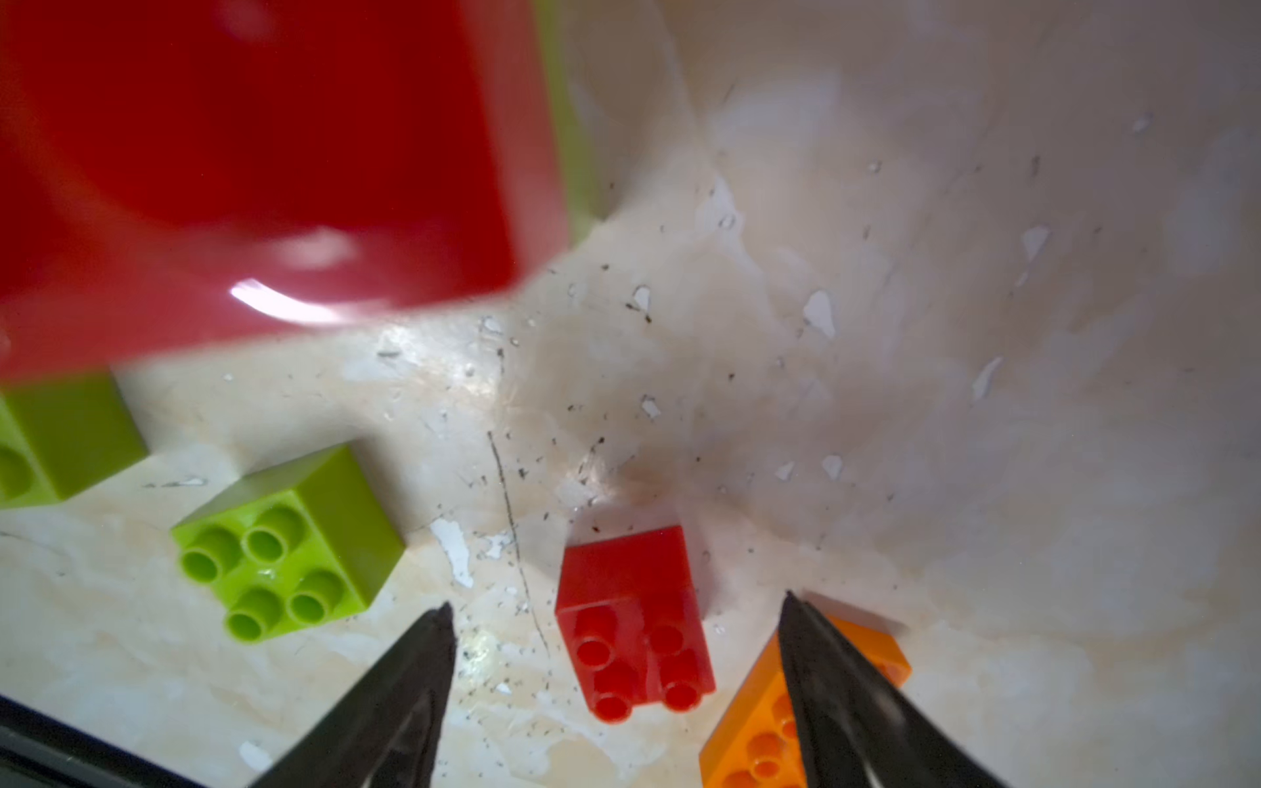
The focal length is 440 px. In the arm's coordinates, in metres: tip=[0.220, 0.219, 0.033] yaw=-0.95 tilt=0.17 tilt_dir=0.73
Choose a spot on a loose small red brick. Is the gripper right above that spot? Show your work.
Loose small red brick: at (634, 642)
Going straight down, the gripper lands at: (618, 620)
Gap right in the image: about 0.003 m
Gap up in the image: about -0.006 m
Image right, in the arm's axes = (cos(yaw), sin(yaw)) = (cos(-0.95), sin(-0.95)) = (0.582, -0.813)
Image up, in the arm's axes = (-sin(yaw), cos(yaw)) = (0.813, 0.582)
Move = gap right * image right + gap up * image up = 0.003 * (0.582, -0.813) + (-0.006) * (0.813, 0.582) = (-0.003, -0.006) m
Goal = tip + move = (0.220, 0.219) + (-0.003, -0.006) = (0.217, 0.213) m
Length of the move = sqrt((-0.003)^2 + (-0.006)^2) = 0.007 m
Lined up (within 0.02 m)? 0.007 < 0.02, so yes
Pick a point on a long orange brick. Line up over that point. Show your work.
Long orange brick: at (751, 737)
Going straight down, the gripper lands at: (618, 620)
Gap right in the image: about 0.037 m
Gap up in the image: about -0.050 m
Image right, in the arm's axes = (cos(yaw), sin(yaw)) = (cos(-0.95), sin(-0.95)) = (0.582, -0.813)
Image up, in the arm's axes = (-sin(yaw), cos(yaw)) = (0.813, 0.582)
Move = gap right * image right + gap up * image up = 0.037 * (0.582, -0.813) + (-0.050) * (0.813, 0.582) = (-0.019, -0.059) m
Goal = tip + move = (0.220, 0.219) + (-0.019, -0.059) = (0.201, 0.160) m
Length of the move = sqrt((-0.019)^2 + (-0.059)^2) = 0.062 m
Lined up to begin with (within 0.02 m)? 0.062 >= 0.02, so no
